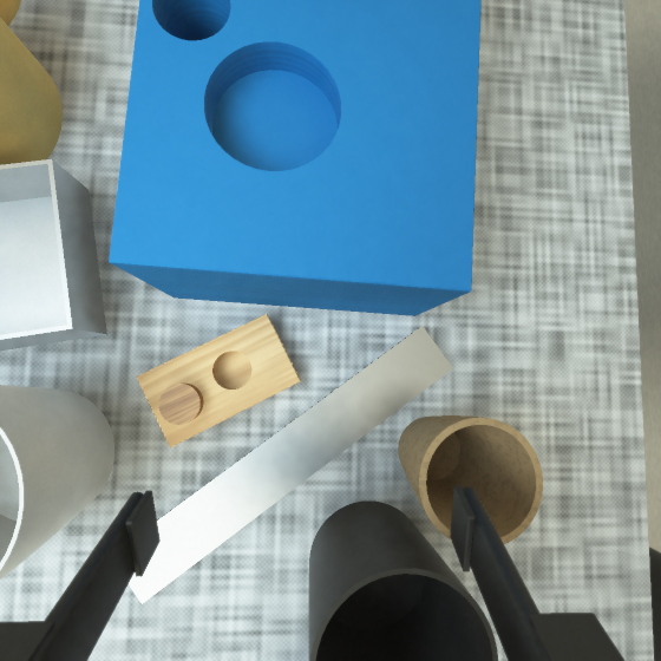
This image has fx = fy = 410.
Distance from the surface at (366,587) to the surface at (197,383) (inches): 5.5 inches
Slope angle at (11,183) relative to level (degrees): 90°
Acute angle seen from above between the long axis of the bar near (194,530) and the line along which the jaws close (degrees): 35°
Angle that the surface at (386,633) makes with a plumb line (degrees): 3°
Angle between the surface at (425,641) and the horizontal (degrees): 89°
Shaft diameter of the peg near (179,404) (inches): 0.8 inches
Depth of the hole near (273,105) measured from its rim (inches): 0.6 inches
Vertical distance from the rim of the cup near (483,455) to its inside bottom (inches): 2.4 inches
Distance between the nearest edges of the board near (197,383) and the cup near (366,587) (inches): 2.9 inches
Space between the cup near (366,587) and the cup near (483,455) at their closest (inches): 0.4 inches
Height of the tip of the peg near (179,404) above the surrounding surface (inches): 0.3 inches
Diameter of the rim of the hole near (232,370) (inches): 0.8 inches
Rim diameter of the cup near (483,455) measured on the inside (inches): 1.8 inches
